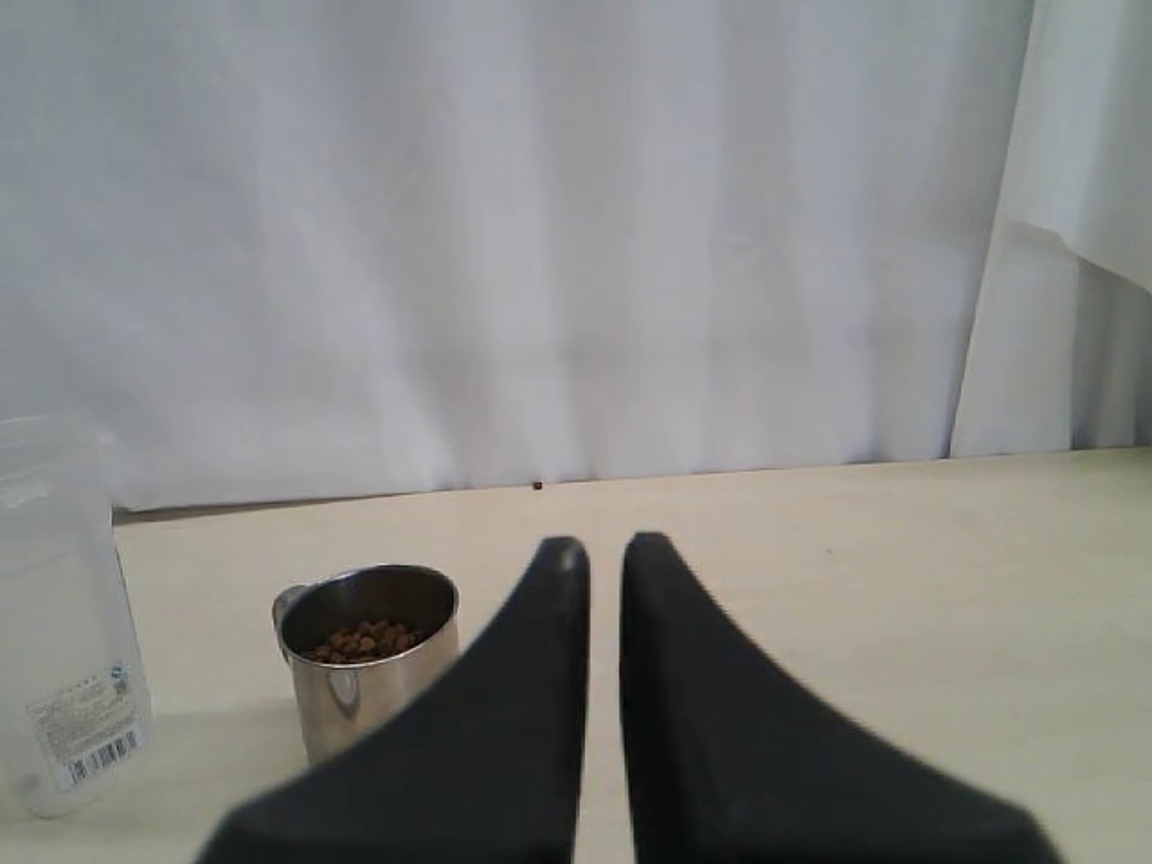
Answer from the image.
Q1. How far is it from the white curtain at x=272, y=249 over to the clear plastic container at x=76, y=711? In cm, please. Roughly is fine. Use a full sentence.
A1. The real-world distance between the white curtain at x=272, y=249 and the clear plastic container at x=76, y=711 is approximately 35 cm.

